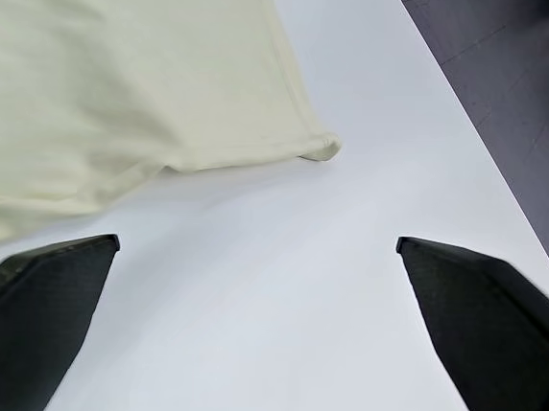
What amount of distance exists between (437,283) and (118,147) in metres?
0.165

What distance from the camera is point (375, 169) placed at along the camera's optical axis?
0.277 meters

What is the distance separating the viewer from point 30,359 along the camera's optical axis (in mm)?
56

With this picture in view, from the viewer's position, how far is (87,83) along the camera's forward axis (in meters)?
0.167

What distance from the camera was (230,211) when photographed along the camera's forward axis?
19.0 cm

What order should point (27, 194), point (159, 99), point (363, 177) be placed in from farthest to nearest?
1. point (363, 177)
2. point (159, 99)
3. point (27, 194)

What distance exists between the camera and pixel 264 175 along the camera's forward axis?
21.2 cm

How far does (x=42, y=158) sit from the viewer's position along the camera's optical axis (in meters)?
0.143

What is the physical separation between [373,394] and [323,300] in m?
0.077

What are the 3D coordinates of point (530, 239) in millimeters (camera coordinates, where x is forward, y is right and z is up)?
(390, 331, -45)

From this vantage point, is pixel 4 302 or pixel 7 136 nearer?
pixel 4 302

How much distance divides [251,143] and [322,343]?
14.8 cm

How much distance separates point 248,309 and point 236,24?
0.721 ft

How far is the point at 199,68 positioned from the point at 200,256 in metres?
0.133

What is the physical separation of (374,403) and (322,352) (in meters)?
0.058

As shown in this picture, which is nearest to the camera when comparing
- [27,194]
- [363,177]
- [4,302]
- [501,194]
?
[4,302]

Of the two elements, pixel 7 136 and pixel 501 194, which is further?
pixel 501 194

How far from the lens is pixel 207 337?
0.159m

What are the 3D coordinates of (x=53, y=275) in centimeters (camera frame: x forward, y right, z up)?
(6.4, -5.1, -1.6)

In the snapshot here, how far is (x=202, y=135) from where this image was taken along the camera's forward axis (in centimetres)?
19.4

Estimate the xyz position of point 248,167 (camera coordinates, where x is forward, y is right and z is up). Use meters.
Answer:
(0.207, -0.019, 0.027)

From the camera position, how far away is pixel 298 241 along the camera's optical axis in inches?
8.28

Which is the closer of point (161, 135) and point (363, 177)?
point (161, 135)
